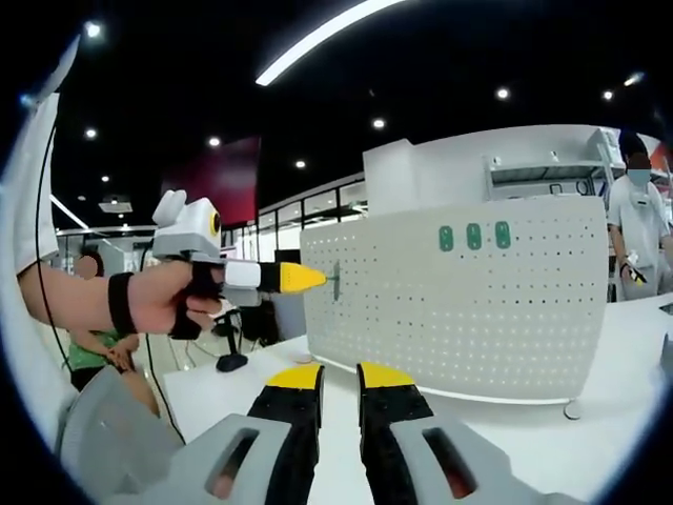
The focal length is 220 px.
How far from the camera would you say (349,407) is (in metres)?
0.366

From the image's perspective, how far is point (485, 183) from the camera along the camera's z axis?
2167 mm

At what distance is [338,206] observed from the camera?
13.978 feet

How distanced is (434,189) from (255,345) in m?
3.030

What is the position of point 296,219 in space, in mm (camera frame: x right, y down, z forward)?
(-1034, -956, 5084)

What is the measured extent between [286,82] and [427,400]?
2948mm

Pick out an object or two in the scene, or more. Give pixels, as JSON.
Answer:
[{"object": "person", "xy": [639, 226]}]

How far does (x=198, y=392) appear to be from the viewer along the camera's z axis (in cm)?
36.9

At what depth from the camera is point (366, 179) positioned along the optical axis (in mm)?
2983

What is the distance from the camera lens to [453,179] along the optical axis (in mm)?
2423

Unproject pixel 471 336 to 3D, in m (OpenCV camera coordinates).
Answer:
(0.235, 0.136, 0.331)

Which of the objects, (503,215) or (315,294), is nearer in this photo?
(503,215)

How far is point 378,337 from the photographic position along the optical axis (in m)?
0.465

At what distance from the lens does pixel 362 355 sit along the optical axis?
1.634 feet

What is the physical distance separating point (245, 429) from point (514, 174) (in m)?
2.567

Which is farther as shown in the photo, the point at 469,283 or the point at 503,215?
the point at 469,283

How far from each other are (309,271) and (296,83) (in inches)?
109.39

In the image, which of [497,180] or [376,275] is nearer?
[376,275]
